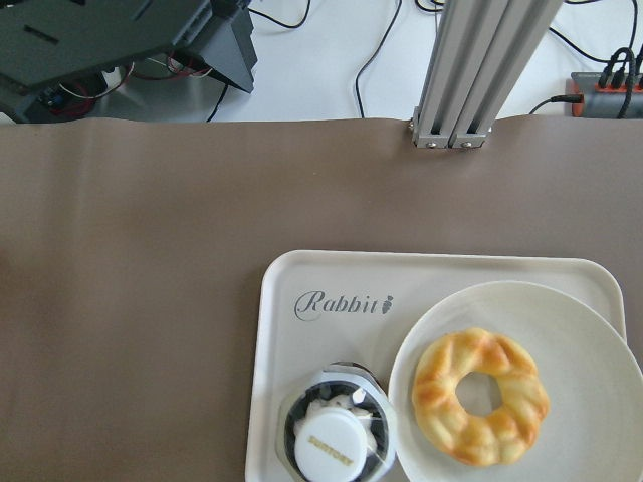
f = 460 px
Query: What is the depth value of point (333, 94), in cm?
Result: That's 58.3 cm.
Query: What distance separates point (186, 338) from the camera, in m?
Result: Maybe 0.418 m.
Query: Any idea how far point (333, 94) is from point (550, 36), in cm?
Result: The distance is about 27.6 cm.
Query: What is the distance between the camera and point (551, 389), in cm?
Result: 37.9 cm or so.
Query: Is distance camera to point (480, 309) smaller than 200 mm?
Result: no
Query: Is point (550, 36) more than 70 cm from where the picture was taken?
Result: no
